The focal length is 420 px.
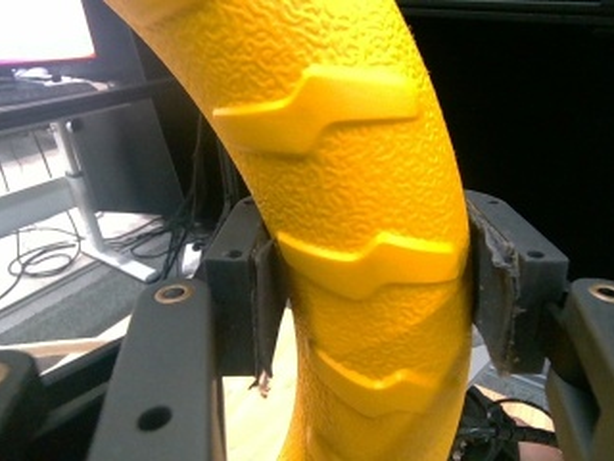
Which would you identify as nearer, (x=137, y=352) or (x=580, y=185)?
(x=137, y=352)

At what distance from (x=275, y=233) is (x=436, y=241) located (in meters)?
0.033

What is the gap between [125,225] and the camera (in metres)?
2.264

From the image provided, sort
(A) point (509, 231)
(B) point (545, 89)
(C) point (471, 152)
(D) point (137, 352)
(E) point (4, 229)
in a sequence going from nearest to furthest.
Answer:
(D) point (137, 352)
(A) point (509, 231)
(B) point (545, 89)
(C) point (471, 152)
(E) point (4, 229)

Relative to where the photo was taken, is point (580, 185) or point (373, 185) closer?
point (373, 185)

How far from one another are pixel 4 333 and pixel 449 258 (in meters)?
1.921

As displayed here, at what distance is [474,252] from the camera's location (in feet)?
0.299

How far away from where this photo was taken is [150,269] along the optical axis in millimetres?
1896

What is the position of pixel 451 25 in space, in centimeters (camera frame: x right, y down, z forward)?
(33.9, -47.8, 94.4)

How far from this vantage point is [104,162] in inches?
78.31

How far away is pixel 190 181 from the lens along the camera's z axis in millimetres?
1882

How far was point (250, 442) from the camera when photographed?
1.449 ft

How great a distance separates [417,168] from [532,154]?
1029 mm

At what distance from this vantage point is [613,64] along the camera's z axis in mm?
787

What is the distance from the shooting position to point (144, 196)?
6.630 feet

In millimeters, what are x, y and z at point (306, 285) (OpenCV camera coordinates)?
(0, 11, 86)

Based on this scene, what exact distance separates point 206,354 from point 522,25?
1037 mm

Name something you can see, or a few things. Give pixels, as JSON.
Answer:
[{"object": "yellow ring", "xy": [357, 239]}]
